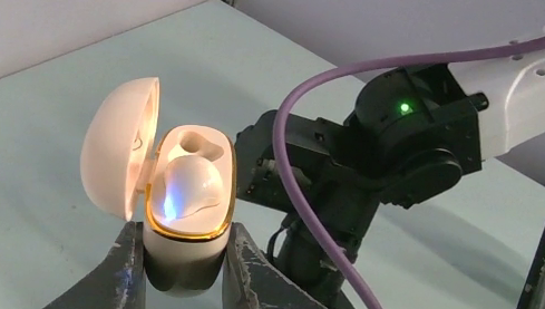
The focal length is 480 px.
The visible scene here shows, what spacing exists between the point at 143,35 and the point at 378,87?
0.575 meters

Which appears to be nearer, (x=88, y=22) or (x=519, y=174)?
(x=88, y=22)

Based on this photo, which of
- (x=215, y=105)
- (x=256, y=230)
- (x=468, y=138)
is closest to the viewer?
(x=468, y=138)

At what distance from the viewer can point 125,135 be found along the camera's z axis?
11.0 centimetres

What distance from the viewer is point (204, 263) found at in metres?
0.119

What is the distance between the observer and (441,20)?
863mm

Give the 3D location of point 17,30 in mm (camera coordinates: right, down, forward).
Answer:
(-356, -174, 628)

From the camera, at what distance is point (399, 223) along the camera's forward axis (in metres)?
0.666

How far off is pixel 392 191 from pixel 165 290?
0.249 metres

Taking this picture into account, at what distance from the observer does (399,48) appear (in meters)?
0.920

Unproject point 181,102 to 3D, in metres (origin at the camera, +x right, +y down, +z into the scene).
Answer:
(-0.140, -0.079, 0.716)

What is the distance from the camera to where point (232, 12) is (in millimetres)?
979

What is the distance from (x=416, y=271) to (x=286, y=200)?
0.321m

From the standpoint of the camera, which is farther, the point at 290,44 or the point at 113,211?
the point at 290,44

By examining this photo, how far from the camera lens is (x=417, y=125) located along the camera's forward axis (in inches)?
12.86

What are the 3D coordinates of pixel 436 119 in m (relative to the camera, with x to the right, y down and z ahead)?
(0.101, -0.021, 0.324)

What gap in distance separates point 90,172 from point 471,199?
73.1cm

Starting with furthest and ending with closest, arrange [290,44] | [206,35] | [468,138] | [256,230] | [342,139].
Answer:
1. [290,44]
2. [206,35]
3. [256,230]
4. [342,139]
5. [468,138]

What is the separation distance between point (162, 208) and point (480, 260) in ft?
2.085

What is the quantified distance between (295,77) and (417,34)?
0.225 meters

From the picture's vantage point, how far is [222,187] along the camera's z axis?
0.122 m

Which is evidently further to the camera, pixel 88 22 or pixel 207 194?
pixel 88 22

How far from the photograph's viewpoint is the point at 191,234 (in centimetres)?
11.3
